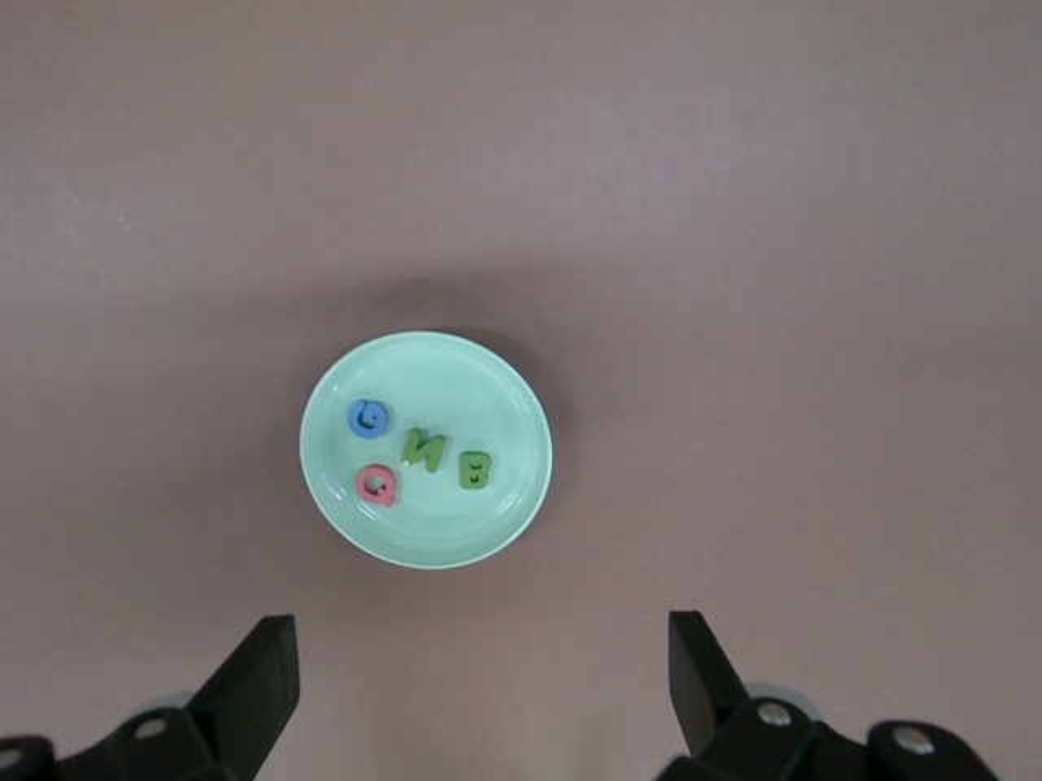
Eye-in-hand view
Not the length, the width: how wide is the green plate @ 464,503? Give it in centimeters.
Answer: Roughly 19.8 cm.
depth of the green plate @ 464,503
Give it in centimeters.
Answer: Roughly 52.9 cm.
